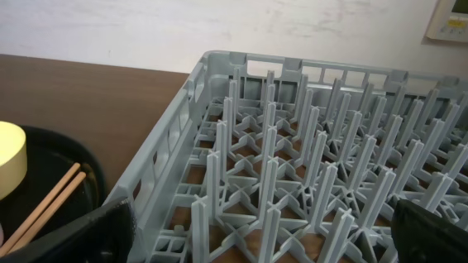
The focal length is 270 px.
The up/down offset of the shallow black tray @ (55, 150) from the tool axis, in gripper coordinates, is 11.9 centimeters down.
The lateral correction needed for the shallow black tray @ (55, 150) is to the left.
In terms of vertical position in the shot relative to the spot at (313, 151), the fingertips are further down.
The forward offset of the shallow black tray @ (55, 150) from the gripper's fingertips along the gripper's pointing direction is 22.3 centimeters.
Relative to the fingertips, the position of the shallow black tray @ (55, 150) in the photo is higher.
